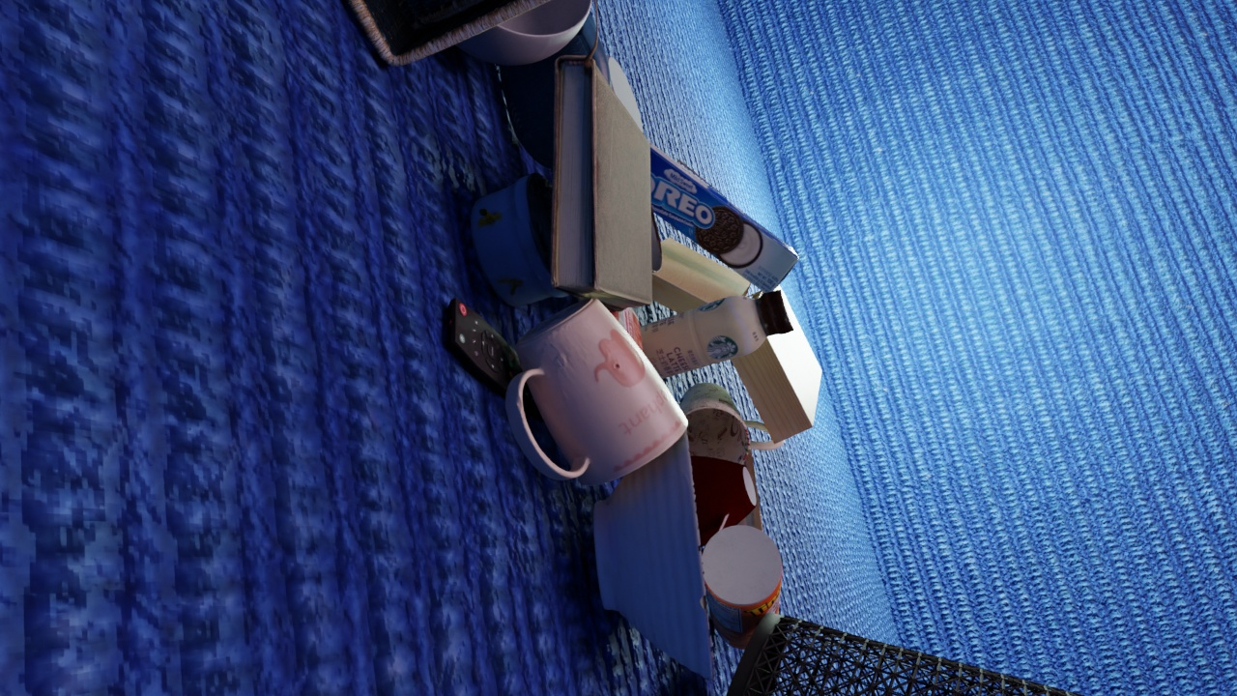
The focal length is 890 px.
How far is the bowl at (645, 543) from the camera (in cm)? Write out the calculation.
Opposite edges: (682, 437), (707, 680)
Physical span ≈ 17.0 cm
Apparent span = √((707 − 682)² + (680 − 437)²) = 244 px
Distance from the camera = focal length × physical span / apparent span = 890 × 17.0 / 244 = 62.0 cm
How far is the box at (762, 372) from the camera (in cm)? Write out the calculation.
Opposite edges: (664, 240), (815, 421)
Physical span ≈ 26.3 cm
Apparent span = √((815 − 664)² + (421 − 240)²) = 236 px
Distance from the camera = focal length × physical span / apparent span = 890 × 26.3 / 236 = 99.2 cm
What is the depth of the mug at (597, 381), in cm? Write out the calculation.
Opposite edges: (536, 328), (631, 472)
Physical span ≈ 11.2 cm
Apparent span = √((631 − 536)² + (472 − 328)²) = 173 px
Distance from the camera = focal length × physical span / apparent span = 890 × 11.2 / 173 = 57.6 cm
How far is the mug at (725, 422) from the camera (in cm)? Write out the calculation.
Opposite edges: (689, 443), (782, 443)
Physical span ≈ 9.8 cm
Apparent span = 782 − 689 = 93 px
Distance from the camera = focal length × physical span / apparent span = 890 × 9.8 / 93 = 93.8 cm
